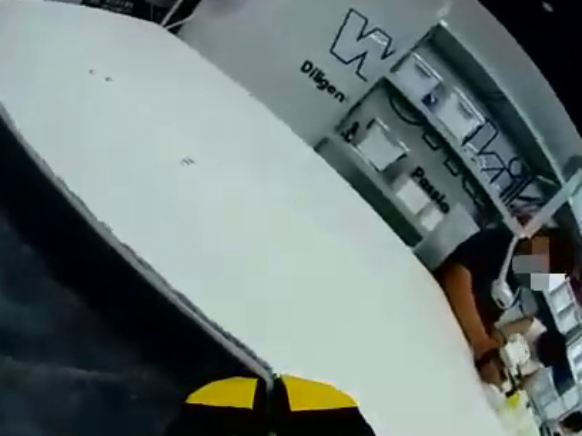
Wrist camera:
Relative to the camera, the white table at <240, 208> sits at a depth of 37.4 cm.
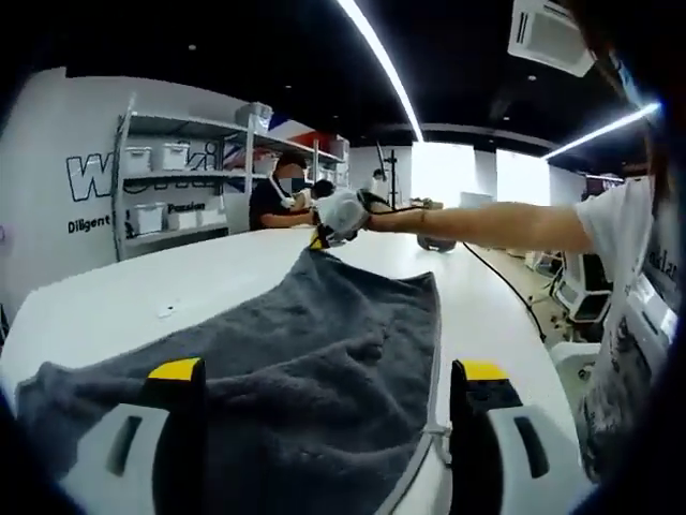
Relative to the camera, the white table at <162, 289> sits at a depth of 38.9 cm.
